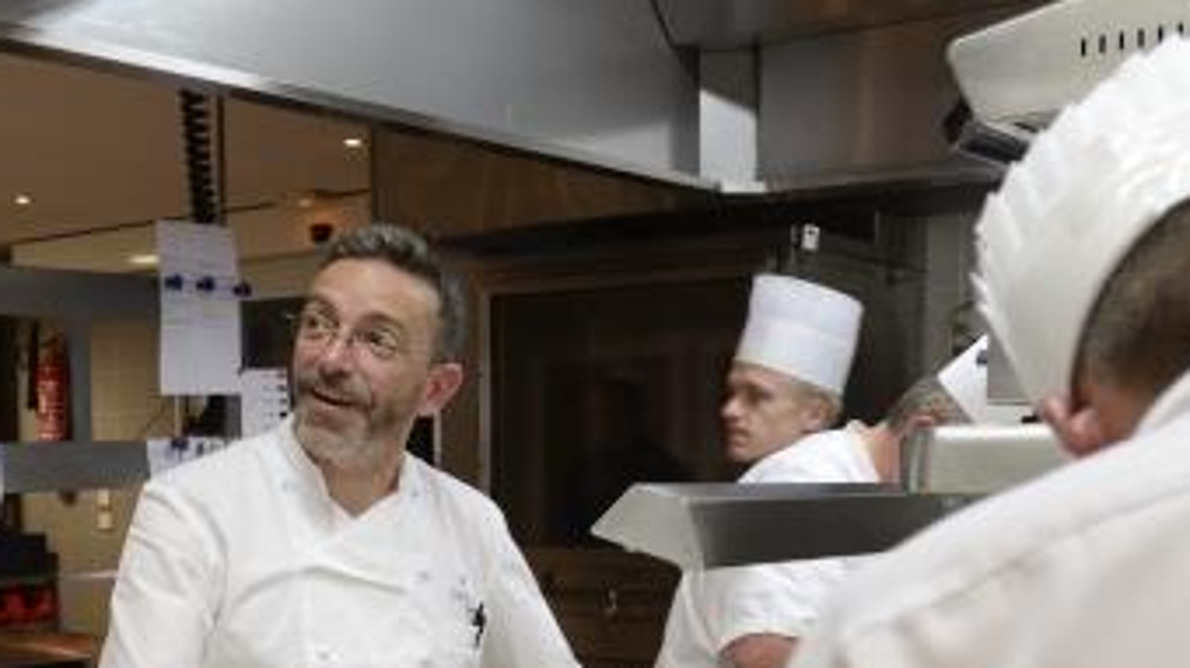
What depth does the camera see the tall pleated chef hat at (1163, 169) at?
Around 1.41 m.
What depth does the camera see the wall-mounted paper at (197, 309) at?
Around 3.92 m.
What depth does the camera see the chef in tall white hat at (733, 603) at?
Around 3.48 m.
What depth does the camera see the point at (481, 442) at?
Around 4.69 m.
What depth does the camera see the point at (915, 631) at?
Around 1.32 m.
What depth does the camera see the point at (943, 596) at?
Around 1.32 m.
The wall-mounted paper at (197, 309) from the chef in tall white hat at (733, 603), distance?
Around 0.99 m.
